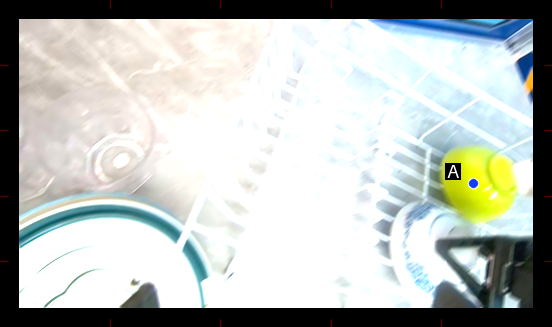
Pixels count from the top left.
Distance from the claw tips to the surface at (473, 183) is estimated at 384 mm.
